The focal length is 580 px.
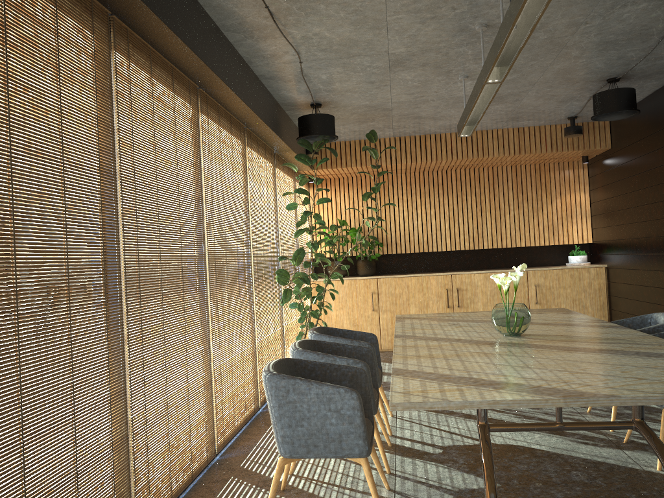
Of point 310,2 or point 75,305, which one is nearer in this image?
point 75,305

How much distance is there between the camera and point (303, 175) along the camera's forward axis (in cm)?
706

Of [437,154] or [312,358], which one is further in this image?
[437,154]

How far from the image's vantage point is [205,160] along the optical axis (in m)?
4.84

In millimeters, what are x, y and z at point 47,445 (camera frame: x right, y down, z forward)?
(-1249, 860, 2520)

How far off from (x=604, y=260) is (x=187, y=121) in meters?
7.51

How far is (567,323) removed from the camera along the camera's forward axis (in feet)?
16.2

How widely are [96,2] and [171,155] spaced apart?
1.18 metres

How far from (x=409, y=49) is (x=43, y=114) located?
361cm

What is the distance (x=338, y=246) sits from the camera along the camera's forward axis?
10.6m

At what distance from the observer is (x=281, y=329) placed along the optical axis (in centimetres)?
748

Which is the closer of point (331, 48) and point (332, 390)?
point (332, 390)

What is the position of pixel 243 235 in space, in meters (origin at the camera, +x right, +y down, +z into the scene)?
(-0.91, -0.14, 5.90)

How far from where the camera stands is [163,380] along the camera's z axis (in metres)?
3.76

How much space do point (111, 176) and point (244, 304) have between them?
2773mm

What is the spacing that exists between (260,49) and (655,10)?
131 inches

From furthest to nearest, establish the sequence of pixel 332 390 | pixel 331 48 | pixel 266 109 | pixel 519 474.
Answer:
pixel 266 109, pixel 331 48, pixel 519 474, pixel 332 390

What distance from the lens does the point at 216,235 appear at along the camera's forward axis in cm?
504

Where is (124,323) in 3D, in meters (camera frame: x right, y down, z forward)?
(-1.19, 0.43, 3.30)

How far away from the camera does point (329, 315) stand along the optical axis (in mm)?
9802

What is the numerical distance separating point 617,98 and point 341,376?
474 cm

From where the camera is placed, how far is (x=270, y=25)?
463 centimetres

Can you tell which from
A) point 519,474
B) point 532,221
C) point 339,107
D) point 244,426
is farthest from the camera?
point 532,221
